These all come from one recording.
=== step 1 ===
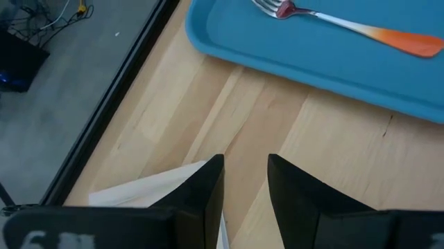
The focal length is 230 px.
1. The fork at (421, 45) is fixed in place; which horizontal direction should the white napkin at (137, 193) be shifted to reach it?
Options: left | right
right
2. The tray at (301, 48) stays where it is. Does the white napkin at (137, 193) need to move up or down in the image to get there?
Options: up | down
up
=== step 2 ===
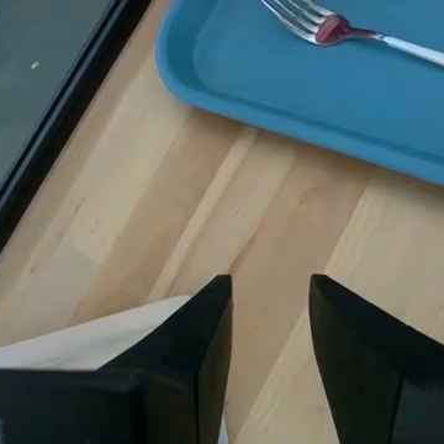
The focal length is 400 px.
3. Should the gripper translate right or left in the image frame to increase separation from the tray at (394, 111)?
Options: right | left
left
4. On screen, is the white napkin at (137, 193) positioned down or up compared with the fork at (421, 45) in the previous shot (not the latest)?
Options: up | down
down
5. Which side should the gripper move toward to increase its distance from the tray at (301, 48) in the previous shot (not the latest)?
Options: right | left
left
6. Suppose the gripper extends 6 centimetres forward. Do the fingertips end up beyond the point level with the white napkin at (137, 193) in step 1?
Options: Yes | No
No
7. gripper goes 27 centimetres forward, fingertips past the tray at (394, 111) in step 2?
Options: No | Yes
Yes
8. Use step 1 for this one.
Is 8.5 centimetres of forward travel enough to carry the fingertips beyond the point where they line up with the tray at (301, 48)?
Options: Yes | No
No
